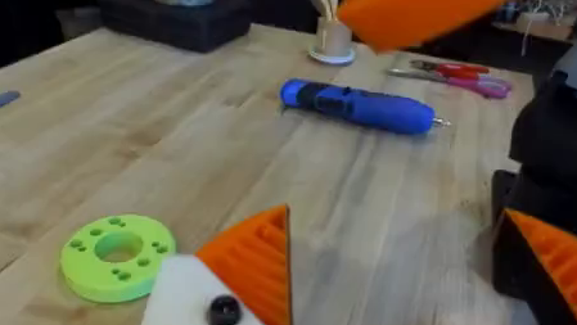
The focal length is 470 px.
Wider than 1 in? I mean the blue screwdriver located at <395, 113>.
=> yes
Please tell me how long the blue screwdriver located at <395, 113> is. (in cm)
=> about 24 cm
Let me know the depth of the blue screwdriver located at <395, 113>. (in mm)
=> about 591 mm
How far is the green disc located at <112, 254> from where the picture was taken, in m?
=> about 0.39 m
